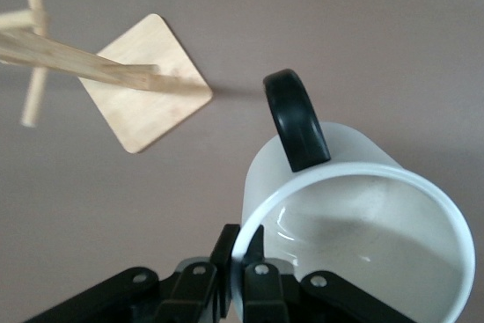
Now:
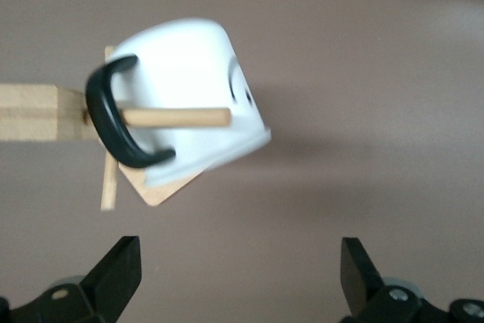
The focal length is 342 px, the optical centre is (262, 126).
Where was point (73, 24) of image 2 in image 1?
out of view
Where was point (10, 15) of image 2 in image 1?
out of view
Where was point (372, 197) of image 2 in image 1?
hidden
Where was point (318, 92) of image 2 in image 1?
[290, 50]
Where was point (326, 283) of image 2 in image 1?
hidden
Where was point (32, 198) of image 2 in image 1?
[36, 141]
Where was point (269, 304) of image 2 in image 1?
hidden
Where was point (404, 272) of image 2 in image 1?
hidden
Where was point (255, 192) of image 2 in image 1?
[225, 145]
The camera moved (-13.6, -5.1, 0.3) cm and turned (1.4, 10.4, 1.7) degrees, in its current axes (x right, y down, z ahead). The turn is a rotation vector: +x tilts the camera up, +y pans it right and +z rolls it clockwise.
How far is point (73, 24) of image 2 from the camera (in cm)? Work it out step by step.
Same point in image 1: out of view, so can't triangulate
Depth ~ 47.6 cm
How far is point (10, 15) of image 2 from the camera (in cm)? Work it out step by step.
Same point in image 1: out of view, so can't triangulate
Depth ~ 46.8 cm
